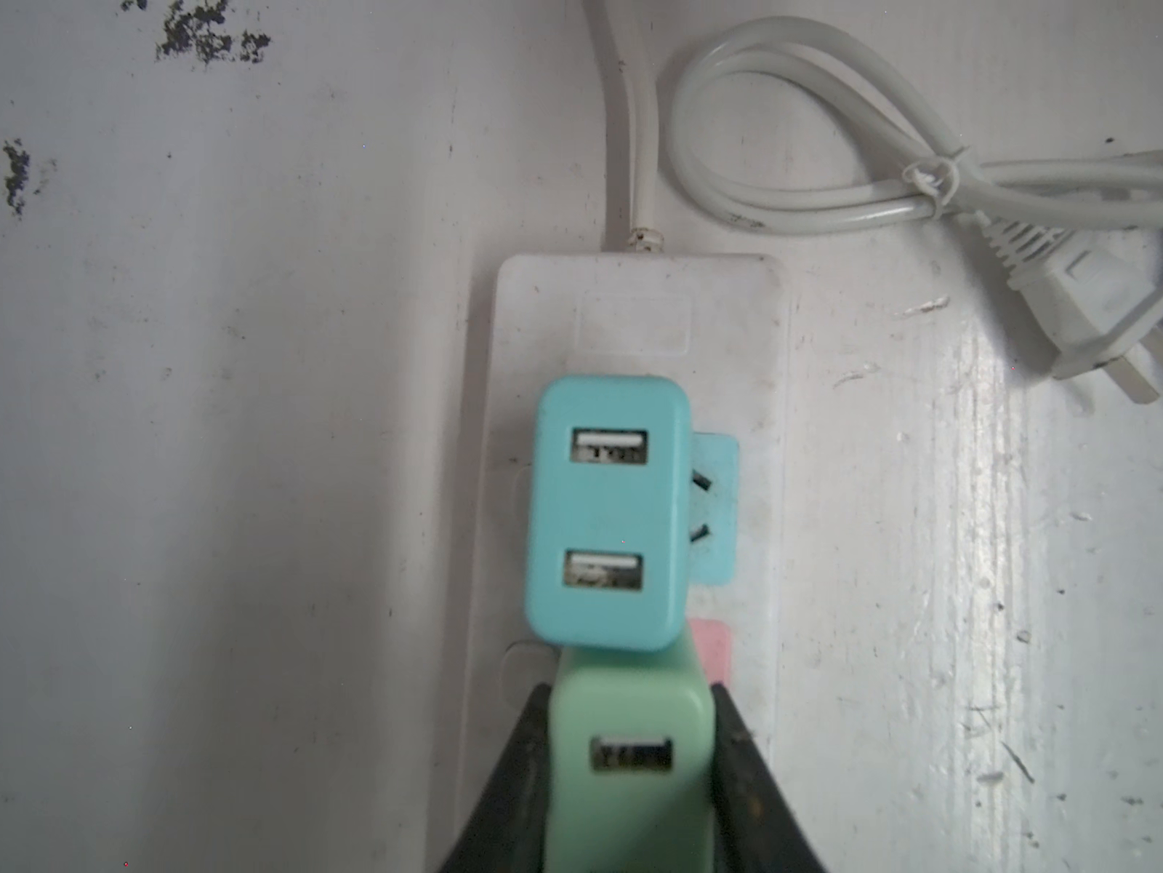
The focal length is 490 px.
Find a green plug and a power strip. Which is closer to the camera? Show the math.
Green plug: pixel (632, 762), depth: about 7.5 cm
Power strip: pixel (635, 317), depth: about 12.6 cm
Comparison: 7.5 < 12.6
Closer to the camera: green plug
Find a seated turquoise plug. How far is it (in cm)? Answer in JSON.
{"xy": [606, 513], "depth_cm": 7.7}
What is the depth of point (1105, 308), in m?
0.12
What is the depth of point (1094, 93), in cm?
14.5
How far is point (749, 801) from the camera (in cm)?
6.5
